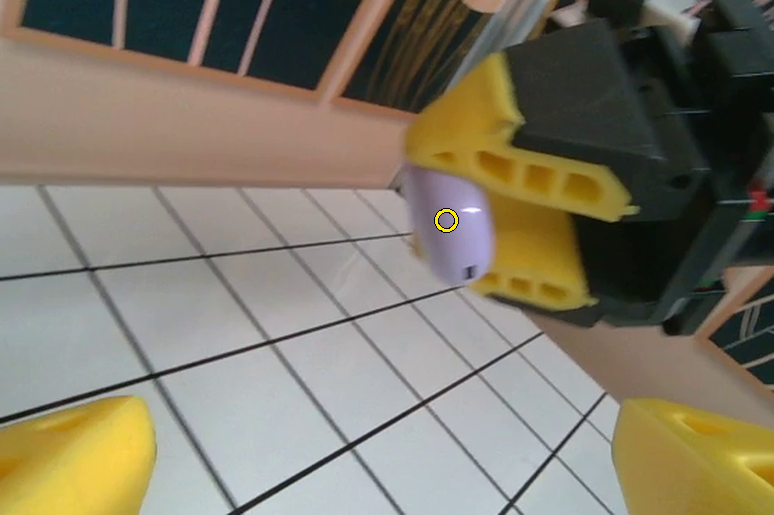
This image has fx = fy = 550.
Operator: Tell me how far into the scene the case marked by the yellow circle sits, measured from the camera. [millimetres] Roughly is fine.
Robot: About 163 mm
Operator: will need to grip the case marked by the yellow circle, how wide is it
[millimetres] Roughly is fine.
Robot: About 24 mm
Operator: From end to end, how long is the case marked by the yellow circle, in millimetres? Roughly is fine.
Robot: About 35 mm
